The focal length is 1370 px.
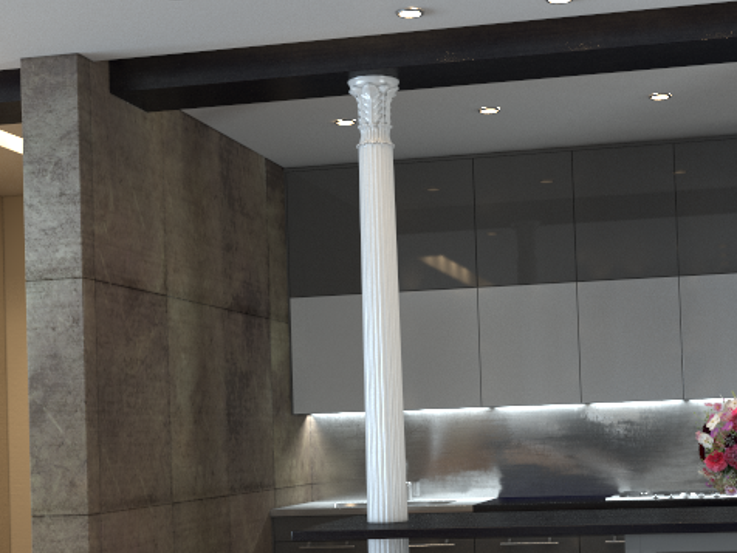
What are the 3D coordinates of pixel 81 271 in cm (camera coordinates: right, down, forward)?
(-122, -1, 597)

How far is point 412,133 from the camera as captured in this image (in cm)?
778

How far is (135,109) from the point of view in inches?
260

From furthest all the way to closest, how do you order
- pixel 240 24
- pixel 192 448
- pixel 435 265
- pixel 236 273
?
pixel 435 265 > pixel 236 273 > pixel 192 448 > pixel 240 24

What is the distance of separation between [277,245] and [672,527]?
385 cm

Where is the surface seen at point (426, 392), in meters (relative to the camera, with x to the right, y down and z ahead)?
(0.35, 0.70, 8.26)

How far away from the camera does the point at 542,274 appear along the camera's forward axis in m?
8.15

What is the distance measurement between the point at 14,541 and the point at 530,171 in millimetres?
4168

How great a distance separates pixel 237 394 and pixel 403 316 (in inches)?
49.2

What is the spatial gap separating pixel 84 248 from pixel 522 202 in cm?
310

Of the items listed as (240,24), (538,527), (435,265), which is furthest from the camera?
(435,265)

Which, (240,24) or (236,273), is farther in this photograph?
(236,273)

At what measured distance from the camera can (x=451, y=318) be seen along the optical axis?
8270 mm

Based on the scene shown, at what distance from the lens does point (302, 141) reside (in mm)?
7924

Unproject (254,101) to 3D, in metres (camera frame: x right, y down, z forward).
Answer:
(-0.53, -0.81, 6.55)

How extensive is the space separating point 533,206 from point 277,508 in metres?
2.35

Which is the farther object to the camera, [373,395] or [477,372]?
[477,372]

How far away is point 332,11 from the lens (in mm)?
5558

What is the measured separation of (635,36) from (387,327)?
5.32 ft

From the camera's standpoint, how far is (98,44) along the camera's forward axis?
595cm

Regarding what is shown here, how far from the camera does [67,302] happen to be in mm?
5972

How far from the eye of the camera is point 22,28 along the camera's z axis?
5723mm
